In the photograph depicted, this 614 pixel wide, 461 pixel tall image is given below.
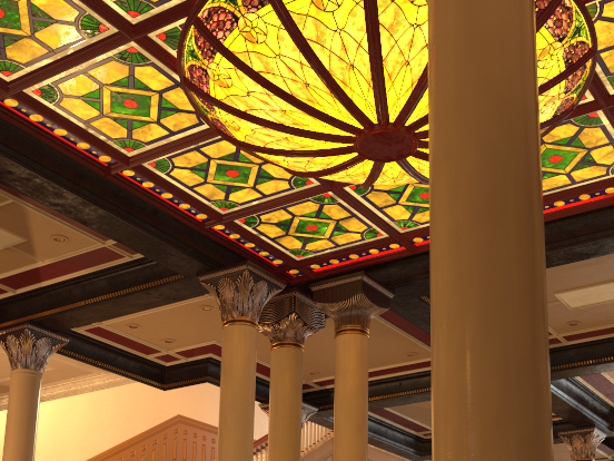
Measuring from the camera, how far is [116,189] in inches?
352

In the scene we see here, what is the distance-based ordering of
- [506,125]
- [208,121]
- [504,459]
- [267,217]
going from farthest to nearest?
[267,217]
[208,121]
[506,125]
[504,459]

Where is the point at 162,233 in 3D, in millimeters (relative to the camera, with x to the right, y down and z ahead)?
(-1362, 43, 9402)

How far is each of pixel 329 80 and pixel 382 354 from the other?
720 centimetres

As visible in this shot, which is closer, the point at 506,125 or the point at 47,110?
the point at 506,125

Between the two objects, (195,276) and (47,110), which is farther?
(195,276)

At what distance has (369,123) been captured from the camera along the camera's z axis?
695cm

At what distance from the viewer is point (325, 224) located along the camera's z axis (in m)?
9.66

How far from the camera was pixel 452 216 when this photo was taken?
291 cm

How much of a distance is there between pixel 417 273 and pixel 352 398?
1510 millimetres

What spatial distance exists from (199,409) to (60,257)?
11.8 meters

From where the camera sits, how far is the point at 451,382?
2695 mm

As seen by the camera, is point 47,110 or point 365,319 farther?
point 365,319

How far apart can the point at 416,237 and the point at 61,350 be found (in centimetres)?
516

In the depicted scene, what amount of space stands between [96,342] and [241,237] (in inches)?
151

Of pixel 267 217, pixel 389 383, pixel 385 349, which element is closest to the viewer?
pixel 267 217

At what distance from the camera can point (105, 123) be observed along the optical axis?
8129 mm

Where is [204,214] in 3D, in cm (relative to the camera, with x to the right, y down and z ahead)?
(-99, -14, 953)

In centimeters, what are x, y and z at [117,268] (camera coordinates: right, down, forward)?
(-204, 43, 1067)

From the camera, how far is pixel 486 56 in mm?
3082

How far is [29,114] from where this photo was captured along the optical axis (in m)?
8.05

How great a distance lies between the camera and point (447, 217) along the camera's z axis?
292 centimetres

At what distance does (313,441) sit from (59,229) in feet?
32.0
